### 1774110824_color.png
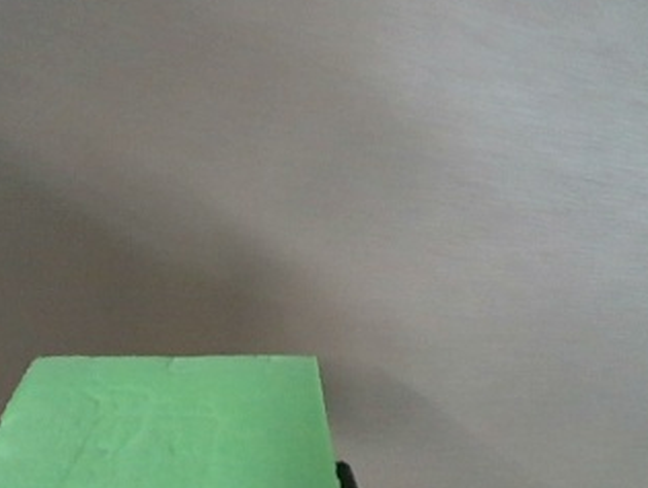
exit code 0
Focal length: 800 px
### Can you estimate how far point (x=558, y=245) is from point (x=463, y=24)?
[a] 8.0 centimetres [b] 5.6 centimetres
b

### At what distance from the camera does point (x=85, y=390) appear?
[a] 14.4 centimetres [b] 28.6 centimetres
a

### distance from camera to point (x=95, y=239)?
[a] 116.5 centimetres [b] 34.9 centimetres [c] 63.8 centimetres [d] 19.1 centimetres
d

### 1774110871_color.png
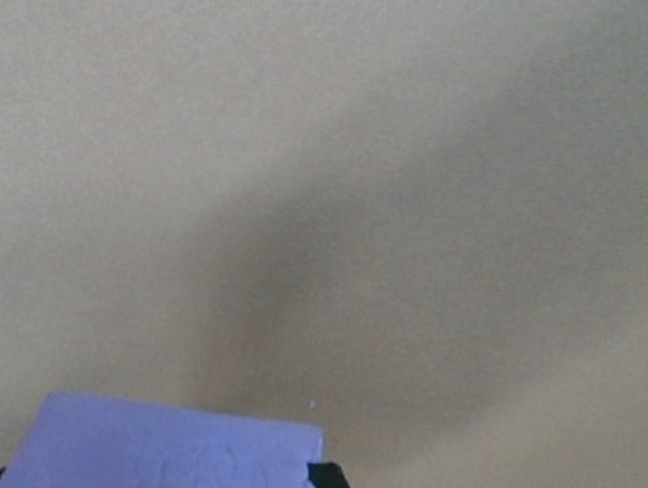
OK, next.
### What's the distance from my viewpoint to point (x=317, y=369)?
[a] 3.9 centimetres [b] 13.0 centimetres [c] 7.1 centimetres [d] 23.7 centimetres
d

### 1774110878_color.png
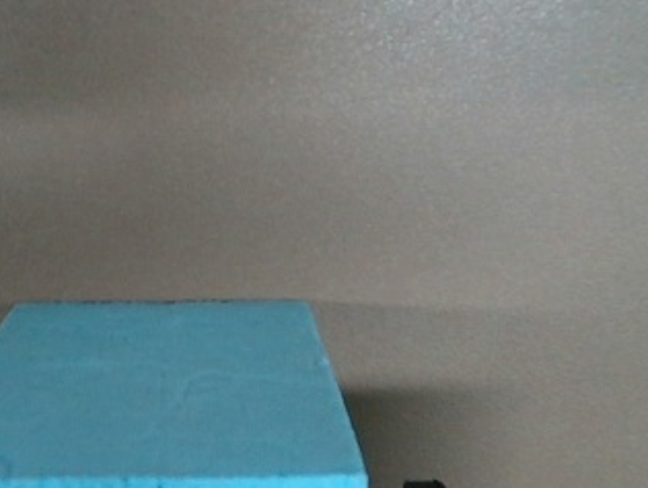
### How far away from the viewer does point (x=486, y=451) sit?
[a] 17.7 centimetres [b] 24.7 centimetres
a

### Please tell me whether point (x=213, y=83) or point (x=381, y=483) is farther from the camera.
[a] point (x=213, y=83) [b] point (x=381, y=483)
b

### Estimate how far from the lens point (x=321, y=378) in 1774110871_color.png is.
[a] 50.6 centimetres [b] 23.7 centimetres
b

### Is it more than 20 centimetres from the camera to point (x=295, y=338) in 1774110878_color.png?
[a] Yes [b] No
b

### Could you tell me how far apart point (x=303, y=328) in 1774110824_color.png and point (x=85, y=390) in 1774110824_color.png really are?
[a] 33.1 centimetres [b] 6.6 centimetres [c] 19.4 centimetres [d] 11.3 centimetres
b

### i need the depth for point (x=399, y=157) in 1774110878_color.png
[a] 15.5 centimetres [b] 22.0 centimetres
a

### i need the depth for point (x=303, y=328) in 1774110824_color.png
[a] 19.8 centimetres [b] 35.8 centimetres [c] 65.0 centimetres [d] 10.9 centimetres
a

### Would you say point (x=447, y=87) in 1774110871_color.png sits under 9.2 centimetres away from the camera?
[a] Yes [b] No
b

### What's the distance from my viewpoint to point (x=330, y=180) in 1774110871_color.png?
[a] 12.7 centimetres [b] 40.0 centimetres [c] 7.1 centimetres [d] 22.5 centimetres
d

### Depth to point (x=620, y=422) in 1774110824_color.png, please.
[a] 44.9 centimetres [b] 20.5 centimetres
b

